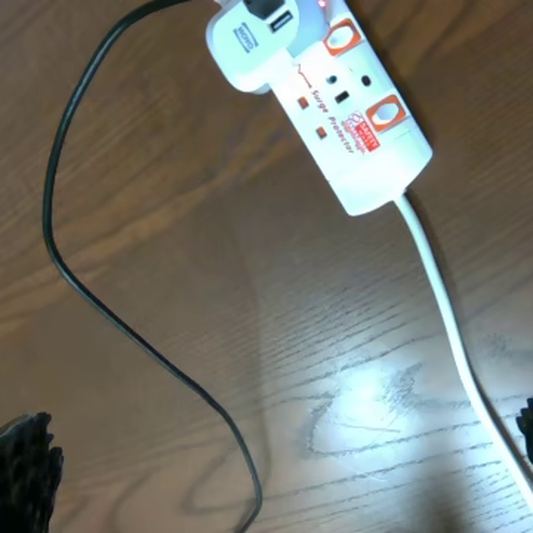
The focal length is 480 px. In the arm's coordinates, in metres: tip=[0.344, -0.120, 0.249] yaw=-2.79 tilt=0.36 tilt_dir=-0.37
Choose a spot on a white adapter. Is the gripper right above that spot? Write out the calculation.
White adapter: pixel (290, 46)
Spot straight below the gripper: (372, 245)
Offset right in the image ≈ -0.046 m
Offset up in the image ≈ 0.120 m
Image right, in the arm's axes = (cos(yaw), sin(yaw)) = (cos(-2.79), sin(-2.79)) = (-0.939, -0.344)
Image up, in the arm's axes = (-sin(yaw), cos(yaw)) = (0.344, -0.939)
Move = offset right * image right + offset up * image up = -0.046 * (-0.939, -0.344) + 0.120 * (0.344, -0.939) = (0.084, -0.097) m
New position = tip + move = (0.344, -0.120) + (0.084, -0.097) = (0.428, -0.217) m
Distance to move = sqrt(0.084^2 + (-0.097)^2) = 0.128 m
Lined up (within 0.02 m)? 0.128 >= 0.02, so no
